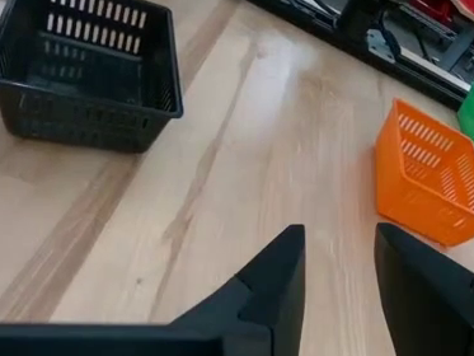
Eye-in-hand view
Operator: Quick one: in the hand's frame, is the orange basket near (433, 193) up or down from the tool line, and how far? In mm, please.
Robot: Go 87mm down.
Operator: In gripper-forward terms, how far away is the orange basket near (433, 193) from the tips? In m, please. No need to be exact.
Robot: About 0.23m, forward only.
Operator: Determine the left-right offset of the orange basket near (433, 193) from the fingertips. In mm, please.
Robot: My estimate is 104mm right.
